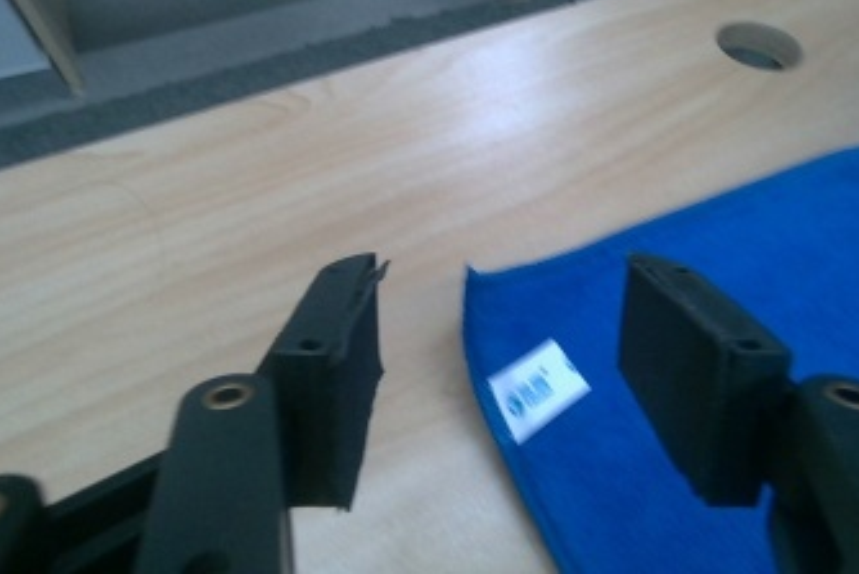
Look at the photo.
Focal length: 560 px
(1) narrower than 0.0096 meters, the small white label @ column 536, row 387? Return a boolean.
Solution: False
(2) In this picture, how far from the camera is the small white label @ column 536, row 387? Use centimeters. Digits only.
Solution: 18.8
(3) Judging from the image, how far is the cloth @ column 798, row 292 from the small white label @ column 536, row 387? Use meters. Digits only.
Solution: 0.117
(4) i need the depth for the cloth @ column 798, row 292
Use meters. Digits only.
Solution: 0.219
